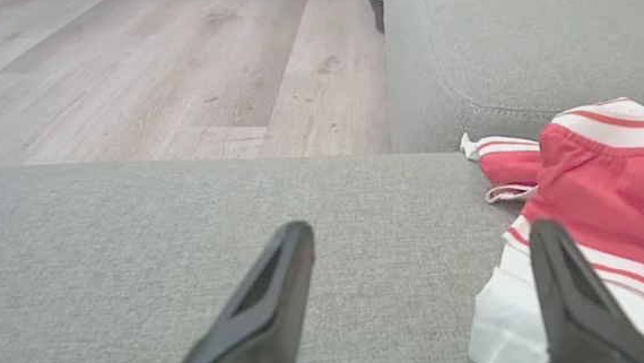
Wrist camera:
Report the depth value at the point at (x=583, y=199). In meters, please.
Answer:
0.242 meters
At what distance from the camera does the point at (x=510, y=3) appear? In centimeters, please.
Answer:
69.5 centimeters
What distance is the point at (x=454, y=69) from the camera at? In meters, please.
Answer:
0.586 meters
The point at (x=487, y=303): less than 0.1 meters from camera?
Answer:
No
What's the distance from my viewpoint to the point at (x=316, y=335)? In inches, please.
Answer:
8.8 inches
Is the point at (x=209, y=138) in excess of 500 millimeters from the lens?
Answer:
Yes
